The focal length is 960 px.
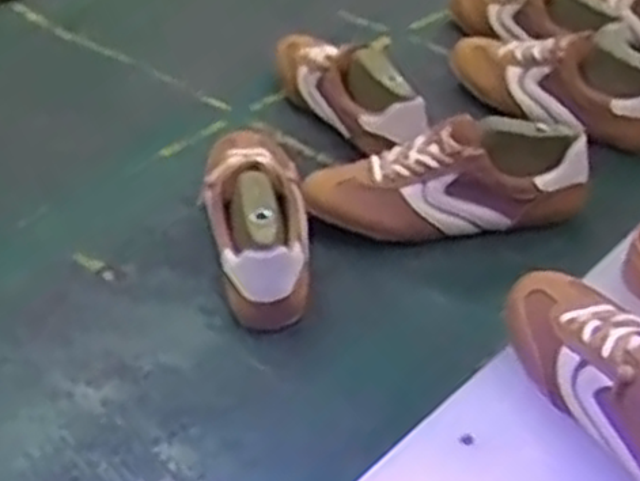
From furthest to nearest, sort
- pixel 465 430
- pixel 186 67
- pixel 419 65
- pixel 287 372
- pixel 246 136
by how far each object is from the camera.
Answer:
1. pixel 186 67
2. pixel 419 65
3. pixel 246 136
4. pixel 287 372
5. pixel 465 430

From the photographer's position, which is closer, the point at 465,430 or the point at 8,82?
the point at 465,430

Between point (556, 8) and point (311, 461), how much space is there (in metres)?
0.673

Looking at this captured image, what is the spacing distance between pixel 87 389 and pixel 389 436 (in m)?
0.222

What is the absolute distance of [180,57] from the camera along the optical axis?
1.459m

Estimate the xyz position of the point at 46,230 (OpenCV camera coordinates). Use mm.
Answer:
(-245, -9, 869)

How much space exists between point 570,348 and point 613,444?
6.5 centimetres

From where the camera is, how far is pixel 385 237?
2.832 ft

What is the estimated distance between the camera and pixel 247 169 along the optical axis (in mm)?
791

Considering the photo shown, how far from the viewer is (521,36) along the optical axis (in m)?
1.151

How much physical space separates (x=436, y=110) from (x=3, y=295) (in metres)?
0.527

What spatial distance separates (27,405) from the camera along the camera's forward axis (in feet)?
2.247

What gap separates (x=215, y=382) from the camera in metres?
0.712

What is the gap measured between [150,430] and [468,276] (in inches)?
12.56

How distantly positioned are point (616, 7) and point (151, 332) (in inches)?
31.24

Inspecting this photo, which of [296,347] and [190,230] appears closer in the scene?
[296,347]

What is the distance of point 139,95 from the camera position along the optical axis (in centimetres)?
111.0

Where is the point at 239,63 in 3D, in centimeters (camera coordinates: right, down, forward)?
(-12.1, -26.8, 146.8)

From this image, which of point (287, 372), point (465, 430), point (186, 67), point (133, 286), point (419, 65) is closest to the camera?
point (465, 430)

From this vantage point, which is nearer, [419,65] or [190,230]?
[190,230]

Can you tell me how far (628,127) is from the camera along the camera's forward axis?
0.957 metres

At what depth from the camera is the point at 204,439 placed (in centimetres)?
66.6

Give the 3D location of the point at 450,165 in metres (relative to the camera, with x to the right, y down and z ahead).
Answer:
(0.115, -0.066, 0.843)
